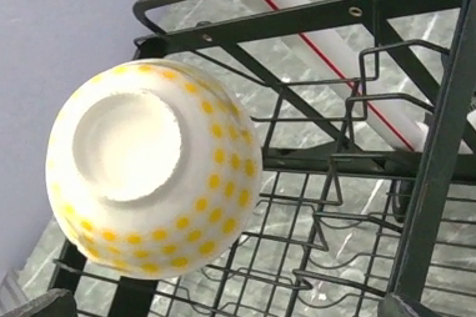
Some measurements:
[INFO] measured depth of the yellow dotted bowl: 0.247 metres
[INFO] width of the yellow dotted bowl: 0.106 metres
